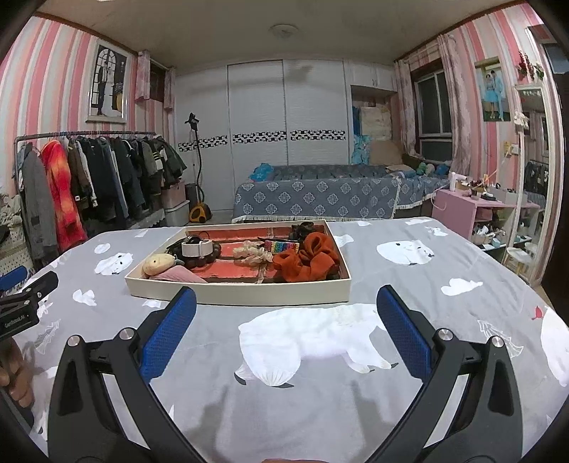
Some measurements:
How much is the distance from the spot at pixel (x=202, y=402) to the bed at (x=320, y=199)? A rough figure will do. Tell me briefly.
Around 154 centimeters.
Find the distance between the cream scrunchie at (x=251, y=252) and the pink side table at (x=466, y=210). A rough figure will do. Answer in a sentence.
It's about 162 centimeters.
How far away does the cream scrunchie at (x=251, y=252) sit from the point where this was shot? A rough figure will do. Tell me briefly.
Maybe 35 centimeters.
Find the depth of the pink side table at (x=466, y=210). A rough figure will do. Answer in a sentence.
It's about 119 centimeters away.
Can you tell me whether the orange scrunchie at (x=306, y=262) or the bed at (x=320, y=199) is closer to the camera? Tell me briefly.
The orange scrunchie, I think.
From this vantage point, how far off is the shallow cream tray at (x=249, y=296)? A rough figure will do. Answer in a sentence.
It's roughly 26 centimeters from the lens.
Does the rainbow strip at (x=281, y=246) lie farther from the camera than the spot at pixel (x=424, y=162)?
no
